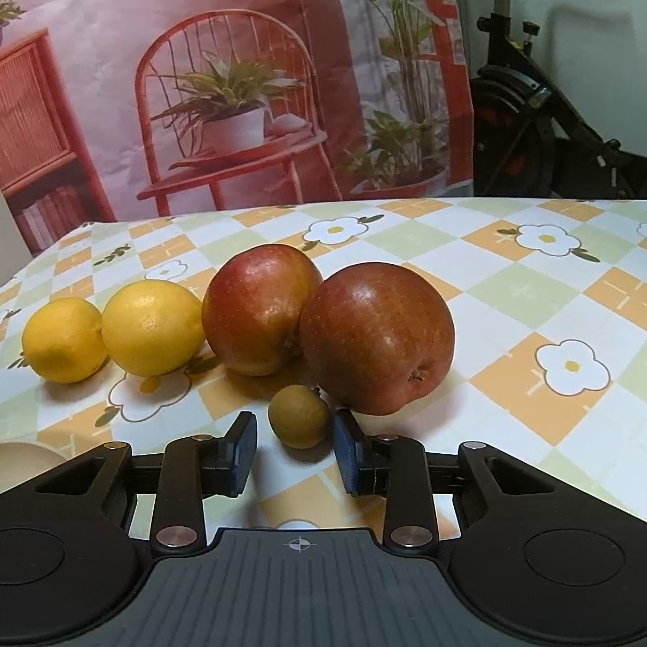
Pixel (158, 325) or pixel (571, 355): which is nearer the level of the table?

Pixel (571, 355) is lower.

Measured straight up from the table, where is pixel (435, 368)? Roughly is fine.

Its height is 3cm.

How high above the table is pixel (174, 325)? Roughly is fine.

It's 3cm up.

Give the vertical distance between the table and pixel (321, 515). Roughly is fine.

It's 0cm up.

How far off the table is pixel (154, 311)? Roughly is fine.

Its height is 4cm.

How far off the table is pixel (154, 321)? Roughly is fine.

It's 4cm up.

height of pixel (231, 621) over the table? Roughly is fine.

It's 9cm up.

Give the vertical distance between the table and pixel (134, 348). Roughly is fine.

Its height is 3cm.

